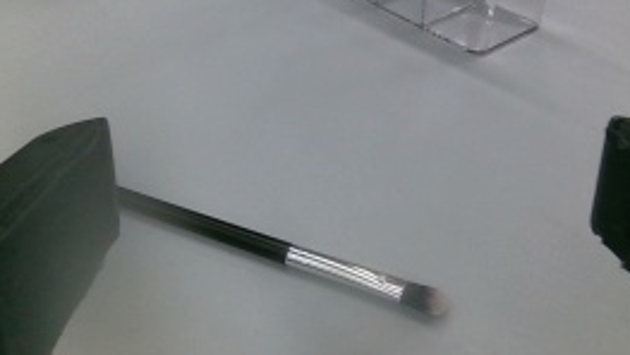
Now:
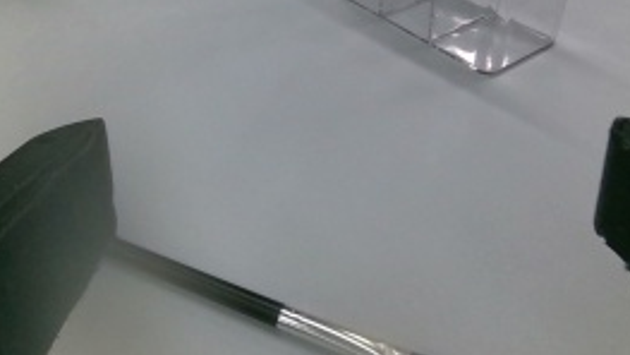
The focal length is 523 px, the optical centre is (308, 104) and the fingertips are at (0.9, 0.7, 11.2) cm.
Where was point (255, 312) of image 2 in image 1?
[265, 251]
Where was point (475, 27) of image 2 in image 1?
[464, 14]
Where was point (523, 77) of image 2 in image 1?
[510, 56]
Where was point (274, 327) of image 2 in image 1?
[283, 264]
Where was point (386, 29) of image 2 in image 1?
[382, 16]
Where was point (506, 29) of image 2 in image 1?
[493, 15]
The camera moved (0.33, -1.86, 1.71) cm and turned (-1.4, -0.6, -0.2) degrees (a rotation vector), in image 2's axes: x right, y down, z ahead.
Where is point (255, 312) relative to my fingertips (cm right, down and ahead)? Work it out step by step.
Match in image 1: (265, 251)
Lens distortion: small
With the camera's turn undone = (265, 251) rotated by (1.4, 0.6, 0.2) degrees = (270, 237)
Disparity in y = 237 - 312 = -75 px
Pixels from centre = 237 - 104 = 133 px
Depth = (focal length * move down - pixels from centre * move ahead) / disparity = (523 * (-1.86) - 133 * 1.71) / (-75) = (-972.78 - 227.43) / (-75) = -1200.21 / (-75) = 16.0 cm
Right of the camera = (x - centre x) * depth / focal length = (255 - 308) * 16.0 / 523 = -1.6 cm
Down from the camera = (y - centre y) * depth / focal length = (312 - 104) * 16.0 / 523 = 6.4 cm
From the fingertips = (right, down, depth) - fingertips = (-1.6, 6.4, 16.0) - (0.9, 0.7, 11.2) = (-2.5, 5.7, 4.8) cm
Between the fingers? no
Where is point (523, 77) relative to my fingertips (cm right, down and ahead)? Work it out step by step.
Match in image 1: (510, 56)
Lens distortion: small
With the camera's turn undone = (510, 56) rotated by (1.4, 0.6, 0.2) degrees = (517, 44)
Disparity in y = 44 - 77 = -33 px
Pixels from centre = 44 - 104 = -60 px
Depth = (focal length * move down - pixels from centre * move ahead) / disparity = (523 * (-1.86) - (-60) * 1.71) / (-33) = (-972.78 - (-102.6)) / (-33) = -870.18 / (-33) = 26.4 cm
Right of the camera = (x - centre x) * depth / focal length = (523 - 308) * 26.4 / 523 = 10.9 cm
Down from the camera = (y - centre y) * depth / focal length = (77 - 104) * 26.4 / 523 = -1.4 cm
From the fingertips = (right, down, depth) - fingertips = (10.9, -1.4, 26.4) - (0.9, 0.7, 11.2) = (10.0, -2.1, 15.2) cm
Between the fingers? no
